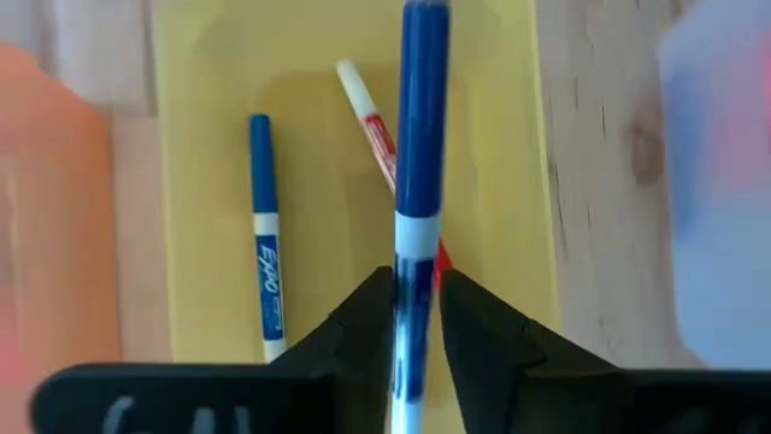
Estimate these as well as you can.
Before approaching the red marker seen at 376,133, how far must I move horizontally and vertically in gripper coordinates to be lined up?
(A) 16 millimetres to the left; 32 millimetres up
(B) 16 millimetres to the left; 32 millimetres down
A
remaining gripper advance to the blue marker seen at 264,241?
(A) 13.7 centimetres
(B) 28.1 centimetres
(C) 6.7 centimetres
C
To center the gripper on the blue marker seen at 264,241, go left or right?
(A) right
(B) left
B
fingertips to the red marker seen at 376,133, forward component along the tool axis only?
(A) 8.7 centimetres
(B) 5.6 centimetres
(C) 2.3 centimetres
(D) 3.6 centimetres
A
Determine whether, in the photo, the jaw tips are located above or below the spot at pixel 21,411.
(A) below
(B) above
B
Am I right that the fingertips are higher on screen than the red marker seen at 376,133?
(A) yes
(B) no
B
